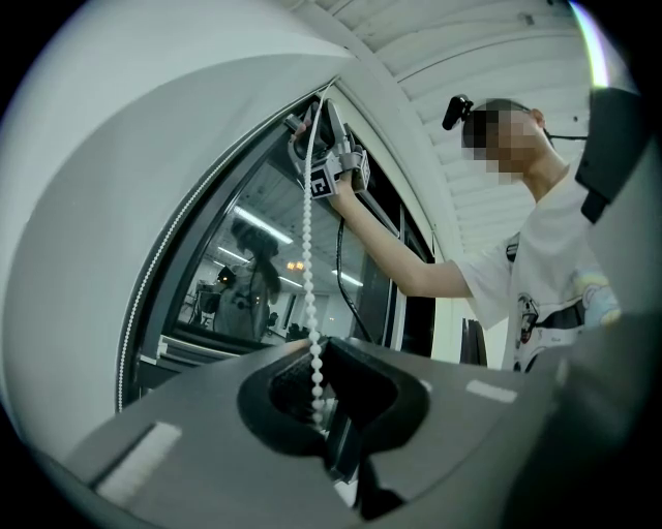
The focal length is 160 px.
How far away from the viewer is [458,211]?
5.088 ft

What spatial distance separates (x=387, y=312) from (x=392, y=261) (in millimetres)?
465

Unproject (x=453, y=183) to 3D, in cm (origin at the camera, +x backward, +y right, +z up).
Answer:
(-128.2, 130.9, 84.4)

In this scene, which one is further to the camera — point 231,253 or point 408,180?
point 408,180

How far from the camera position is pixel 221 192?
28.1 cm

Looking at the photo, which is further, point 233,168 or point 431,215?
point 431,215

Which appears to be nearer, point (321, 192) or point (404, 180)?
point (321, 192)

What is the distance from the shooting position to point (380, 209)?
0.719m

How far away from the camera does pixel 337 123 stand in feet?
0.756

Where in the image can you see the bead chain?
[307, 258]

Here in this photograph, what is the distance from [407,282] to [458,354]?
107.04 inches

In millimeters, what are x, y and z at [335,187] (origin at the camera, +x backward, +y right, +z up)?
(-255, 12, 132)

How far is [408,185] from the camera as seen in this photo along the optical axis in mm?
1143

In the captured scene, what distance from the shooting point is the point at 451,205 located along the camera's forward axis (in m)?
1.460

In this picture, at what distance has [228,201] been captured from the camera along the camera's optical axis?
29.9 centimetres

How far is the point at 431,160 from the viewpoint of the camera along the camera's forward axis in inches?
41.91

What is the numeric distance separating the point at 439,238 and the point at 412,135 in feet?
4.096

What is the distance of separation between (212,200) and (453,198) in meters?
2.132
